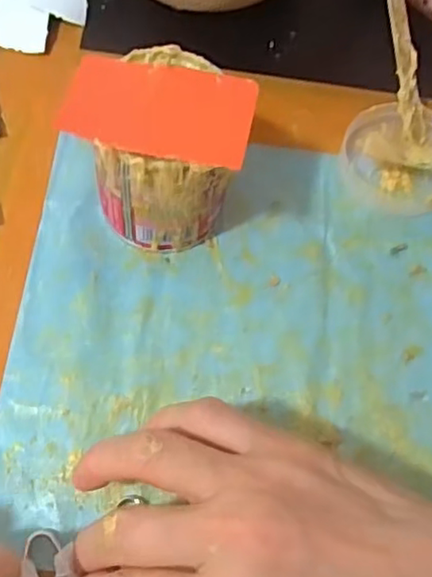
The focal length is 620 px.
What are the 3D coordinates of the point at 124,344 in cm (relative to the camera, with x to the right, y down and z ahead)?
(-4.5, 2.7, 29.7)

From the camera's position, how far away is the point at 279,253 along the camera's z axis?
32.9 cm

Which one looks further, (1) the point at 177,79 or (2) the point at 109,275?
(2) the point at 109,275

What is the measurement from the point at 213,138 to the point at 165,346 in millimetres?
100

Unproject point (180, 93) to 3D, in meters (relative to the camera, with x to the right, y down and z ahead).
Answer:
(-0.016, -0.084, 0.275)

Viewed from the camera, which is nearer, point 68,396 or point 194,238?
point 68,396

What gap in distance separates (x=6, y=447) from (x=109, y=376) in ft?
0.186

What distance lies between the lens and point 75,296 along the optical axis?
1.001 feet

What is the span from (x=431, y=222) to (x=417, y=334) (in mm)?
66

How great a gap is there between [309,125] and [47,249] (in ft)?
0.537

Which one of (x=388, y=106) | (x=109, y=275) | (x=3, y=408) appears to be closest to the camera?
(x=3, y=408)

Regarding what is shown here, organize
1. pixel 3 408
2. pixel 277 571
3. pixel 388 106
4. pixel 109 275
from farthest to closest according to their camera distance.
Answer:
pixel 388 106, pixel 109 275, pixel 3 408, pixel 277 571

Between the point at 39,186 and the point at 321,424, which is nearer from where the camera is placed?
the point at 321,424

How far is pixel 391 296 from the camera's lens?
32.6 centimetres

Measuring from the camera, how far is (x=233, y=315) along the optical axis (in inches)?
12.27

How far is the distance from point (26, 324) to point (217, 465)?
0.448 ft

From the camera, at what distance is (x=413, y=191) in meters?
0.348

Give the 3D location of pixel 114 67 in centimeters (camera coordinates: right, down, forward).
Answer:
(-4.5, -9.7, 27.9)

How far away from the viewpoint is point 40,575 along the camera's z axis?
9.63 inches

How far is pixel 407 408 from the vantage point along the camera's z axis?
0.297 m

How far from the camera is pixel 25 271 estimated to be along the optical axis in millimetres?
312

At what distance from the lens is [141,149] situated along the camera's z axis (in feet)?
0.854

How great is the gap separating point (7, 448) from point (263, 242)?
0.165m
